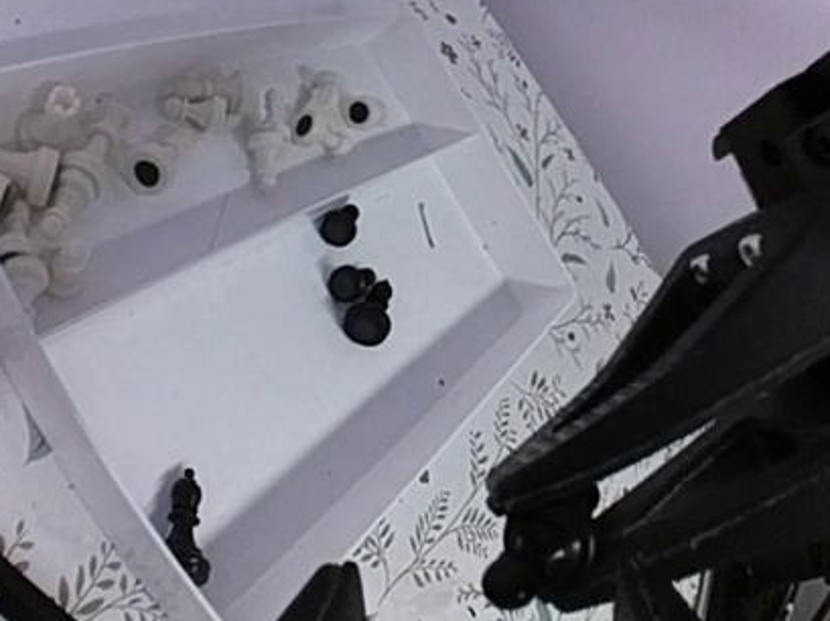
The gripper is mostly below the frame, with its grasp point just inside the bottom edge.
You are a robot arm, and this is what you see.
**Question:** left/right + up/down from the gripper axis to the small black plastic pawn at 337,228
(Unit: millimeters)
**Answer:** It's 65 millimeters left and 33 millimeters down in the gripper's frame.

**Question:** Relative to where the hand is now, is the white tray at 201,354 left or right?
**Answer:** Going by the photo, left.

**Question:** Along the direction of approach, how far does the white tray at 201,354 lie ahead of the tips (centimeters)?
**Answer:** Around 12.4 centimeters forward.

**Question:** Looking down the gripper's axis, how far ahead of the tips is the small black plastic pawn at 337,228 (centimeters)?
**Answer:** Roughly 20.5 centimeters.

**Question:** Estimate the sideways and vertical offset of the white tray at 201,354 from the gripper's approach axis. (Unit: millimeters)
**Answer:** The in-plane displacement from the gripper axis to the white tray at 201,354 amounts to 100 millimeters left and 44 millimeters down.

